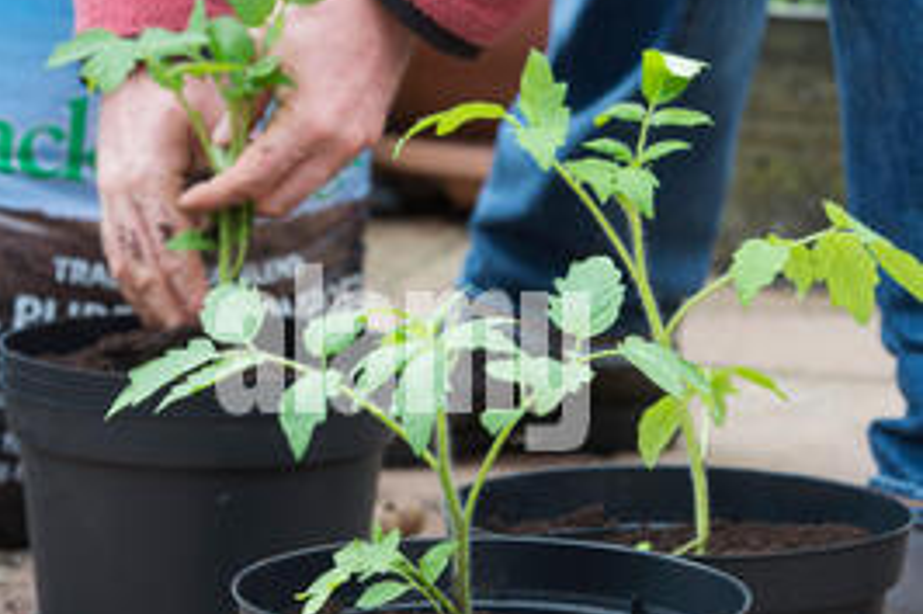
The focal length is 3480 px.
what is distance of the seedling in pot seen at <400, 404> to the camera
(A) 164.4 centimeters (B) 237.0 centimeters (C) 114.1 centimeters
(A) 164.4 centimeters
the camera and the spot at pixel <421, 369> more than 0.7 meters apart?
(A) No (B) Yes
(B) Yes
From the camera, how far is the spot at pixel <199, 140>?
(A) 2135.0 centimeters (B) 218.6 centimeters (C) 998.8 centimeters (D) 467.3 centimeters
(B) 218.6 centimeters
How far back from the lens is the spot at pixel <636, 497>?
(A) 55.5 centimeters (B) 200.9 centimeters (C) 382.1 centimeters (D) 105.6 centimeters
(B) 200.9 centimeters
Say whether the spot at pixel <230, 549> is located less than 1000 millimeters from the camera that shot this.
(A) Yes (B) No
(B) No
